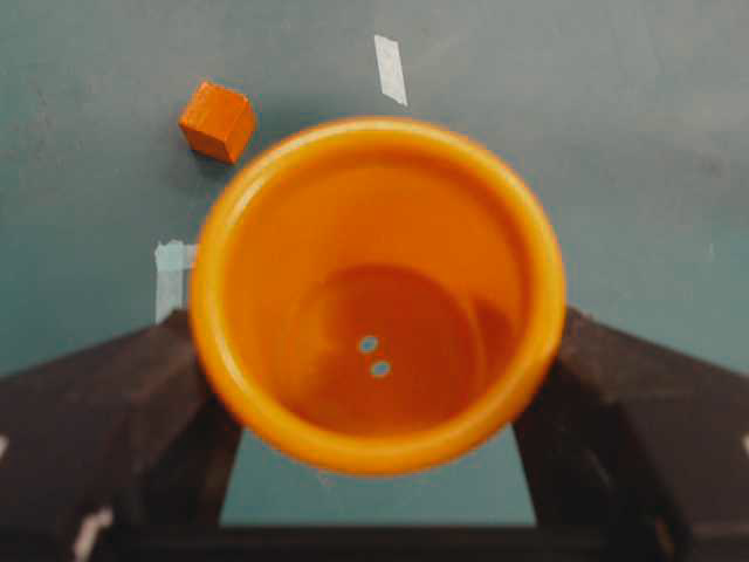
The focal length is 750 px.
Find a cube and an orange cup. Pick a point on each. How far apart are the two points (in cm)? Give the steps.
Cube: at (217, 122), depth ≈ 34.4 cm
Orange cup: at (378, 297), depth ≈ 16.0 cm
Offset across the image ≈ 10.3 cm
Depth offset = 34.4 - 16.0 = 18.4 cm
Distance = √(offset across the image² + depth offset²) = √(10.3² + 18.4²) = 21.1 cm
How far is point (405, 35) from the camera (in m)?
0.384
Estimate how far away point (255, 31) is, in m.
0.387
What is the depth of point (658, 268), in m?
0.341
